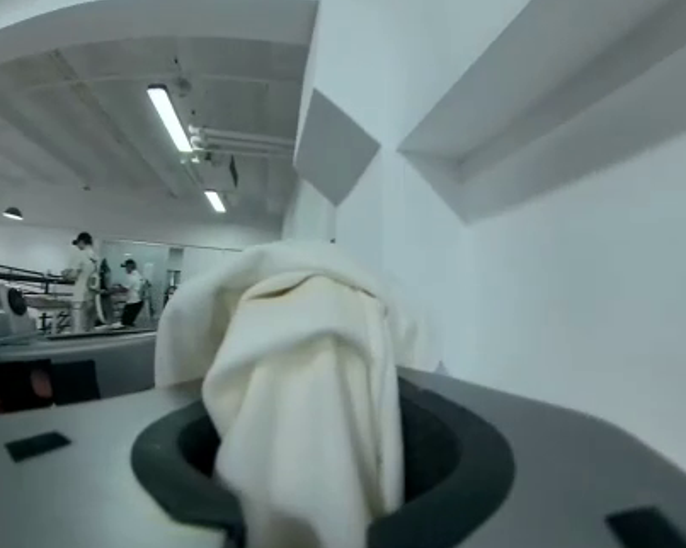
- What depth would a depth sensor at the camera report for pixel (261, 12)? Measure in m.
- 0.604 metres.
- Please identify which of pixel (276, 218) and pixel (380, 155) is nearest the camera.
- Pixel (380, 155).
- whats closer to the camera pixel (443, 147) or pixel (147, 94)
- Pixel (443, 147).
- How far would I have to move to get from pixel (261, 12) to pixel (147, 94) in a straight line? Measure in m.
- 2.659 metres.
- As seen in the photo, which lies farther from the camera: pixel (538, 359) or pixel (332, 41)?
- Pixel (332, 41).
- how far is it pixel (443, 147) to pixel (276, 218)
Measure in m.
- 4.288 metres.
